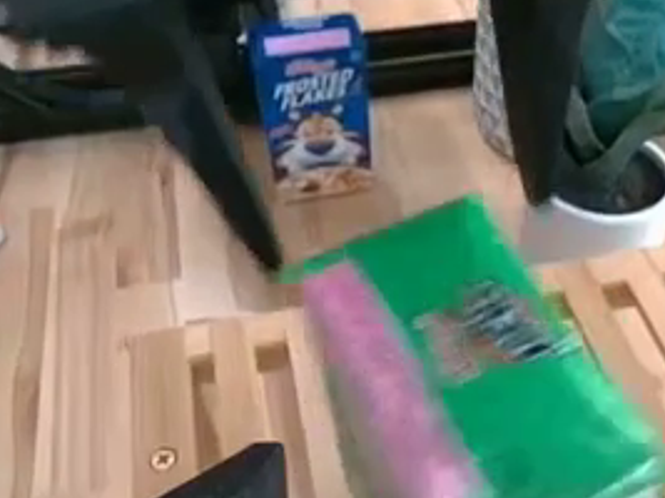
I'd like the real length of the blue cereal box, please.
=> roughly 12.8 cm
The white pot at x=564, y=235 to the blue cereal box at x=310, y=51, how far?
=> roughly 20.3 cm
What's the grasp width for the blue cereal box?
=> roughly 7.1 cm
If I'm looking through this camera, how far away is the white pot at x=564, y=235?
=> roughly 51.5 cm
